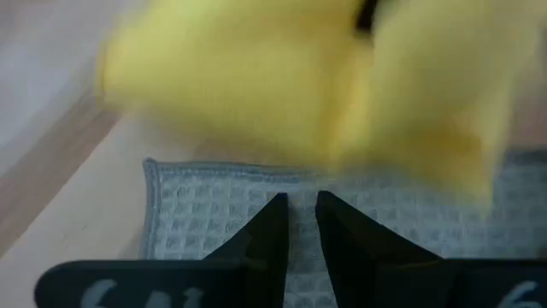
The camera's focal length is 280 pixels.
Is the grey towel seen at (214, 213) less than 20 cm from the camera? (Y/N) Answer: Y
Is the spot at (354, 22) less than 17 cm from the camera? (Y/N) Answer: Y
Is the spot at (307, 38) less than 8.1 cm from the camera? (Y/N) Answer: N
Is the spot at (14, 249) less than 7.1 cm from the camera? (Y/N) Answer: N
Is the spot at (261, 94) less than 6 cm from the camera? (Y/N) Answer: N
Is the spot at (444, 113) less than 22 cm from the camera? (Y/N) Answer: Y
